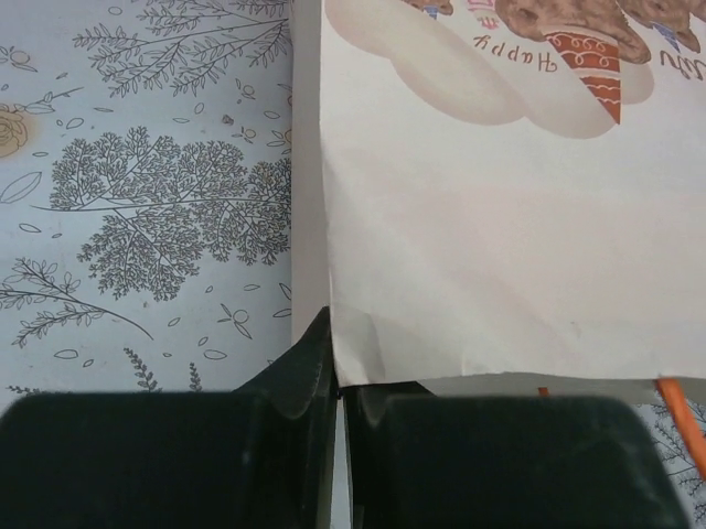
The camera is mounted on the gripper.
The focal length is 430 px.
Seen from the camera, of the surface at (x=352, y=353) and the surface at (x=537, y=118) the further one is the surface at (x=537, y=118).
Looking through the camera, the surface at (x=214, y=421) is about 32 millimetres away.
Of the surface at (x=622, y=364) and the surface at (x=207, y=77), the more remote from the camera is the surface at (x=207, y=77).
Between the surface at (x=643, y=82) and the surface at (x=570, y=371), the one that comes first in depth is the surface at (x=570, y=371).
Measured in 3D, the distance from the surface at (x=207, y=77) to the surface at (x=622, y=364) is 233 millimetres.
